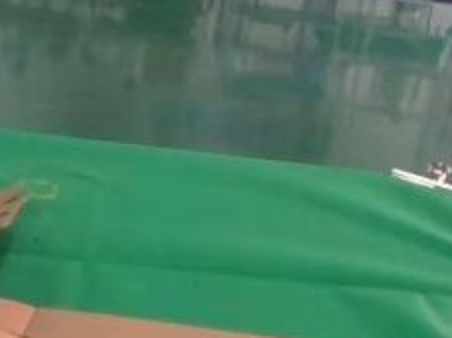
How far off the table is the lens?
31.2 centimeters.
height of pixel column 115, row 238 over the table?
0.0 centimeters.
